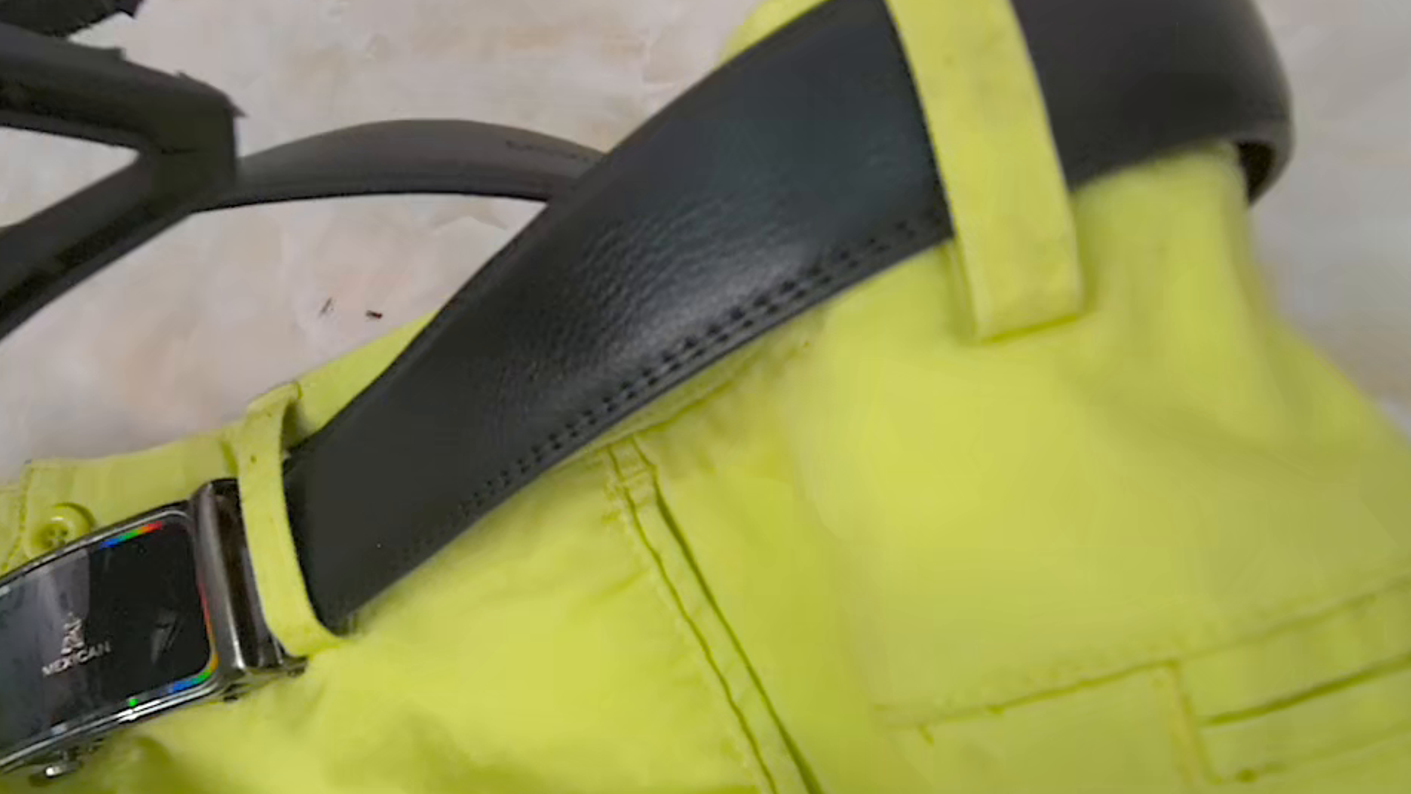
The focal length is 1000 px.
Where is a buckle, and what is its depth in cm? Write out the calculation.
Pixel: (120, 630)
Endpoints: (73, 541), (152, 717)
Size in pixels = √((152 - 73)² + (717 - 541)²) = 193 px
True size ≈ 3.8 cm
Depth = focal length × true size / size in pixels = 1000 × 3.8 / 193 = 19.7 cm
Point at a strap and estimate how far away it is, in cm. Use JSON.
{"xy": [773, 190], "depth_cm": 12.1}
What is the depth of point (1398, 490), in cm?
11.1
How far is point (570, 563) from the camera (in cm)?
17.3
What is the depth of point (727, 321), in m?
0.126
